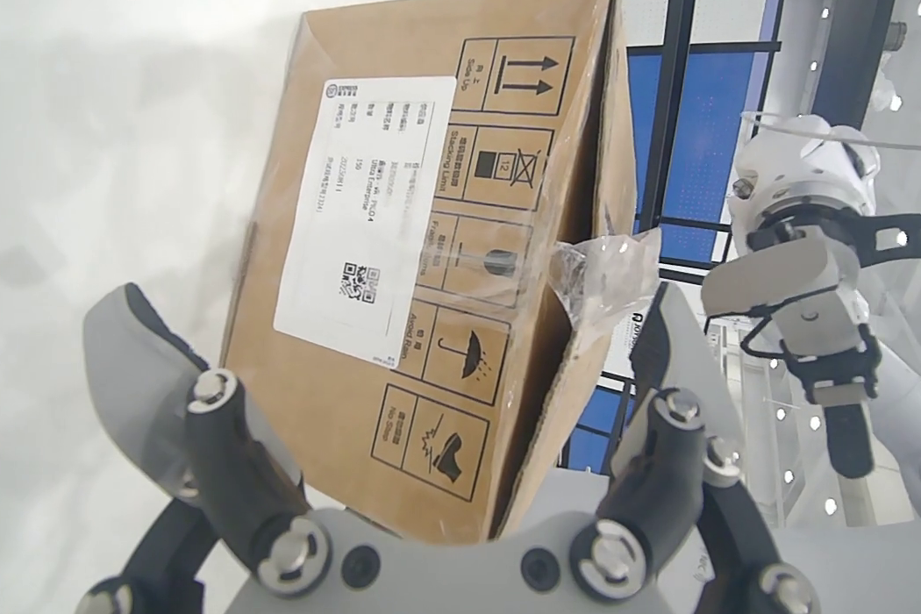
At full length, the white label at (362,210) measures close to 12.6 centimeters.
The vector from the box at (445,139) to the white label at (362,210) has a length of 4.9 centimeters.
